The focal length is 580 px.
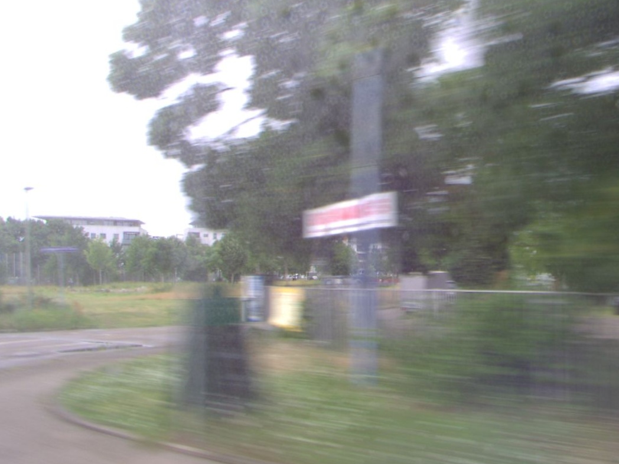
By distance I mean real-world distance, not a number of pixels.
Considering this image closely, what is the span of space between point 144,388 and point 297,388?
72.5 inches

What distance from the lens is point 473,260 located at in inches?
891

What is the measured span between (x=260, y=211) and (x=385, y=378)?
17.9 feet

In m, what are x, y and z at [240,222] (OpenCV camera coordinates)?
(-1.48, -0.19, 13.39)

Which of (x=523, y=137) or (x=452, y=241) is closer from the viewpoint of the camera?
(x=523, y=137)

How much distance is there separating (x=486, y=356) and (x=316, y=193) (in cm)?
461

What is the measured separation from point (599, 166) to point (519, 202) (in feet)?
2.99

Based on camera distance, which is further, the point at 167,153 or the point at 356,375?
the point at 167,153

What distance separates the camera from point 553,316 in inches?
216

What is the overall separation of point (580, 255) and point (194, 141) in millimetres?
3122

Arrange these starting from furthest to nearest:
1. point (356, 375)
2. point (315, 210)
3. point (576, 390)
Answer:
point (315, 210) > point (356, 375) > point (576, 390)

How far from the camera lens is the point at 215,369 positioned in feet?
16.3

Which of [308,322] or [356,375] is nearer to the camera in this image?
[356,375]

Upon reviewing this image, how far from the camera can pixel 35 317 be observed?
23479 millimetres

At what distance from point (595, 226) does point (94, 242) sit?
8288 centimetres

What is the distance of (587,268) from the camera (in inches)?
172

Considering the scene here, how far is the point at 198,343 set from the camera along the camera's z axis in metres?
4.95

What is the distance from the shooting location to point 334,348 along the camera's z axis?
31.0ft

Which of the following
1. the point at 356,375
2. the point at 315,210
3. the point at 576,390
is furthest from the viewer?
the point at 315,210

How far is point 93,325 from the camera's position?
928 inches

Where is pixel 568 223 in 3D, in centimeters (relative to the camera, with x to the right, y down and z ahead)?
(249, -9, 529)

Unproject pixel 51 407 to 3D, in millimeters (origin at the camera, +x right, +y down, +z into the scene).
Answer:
(-2842, 1897, 6919)

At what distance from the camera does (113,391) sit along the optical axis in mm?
7305
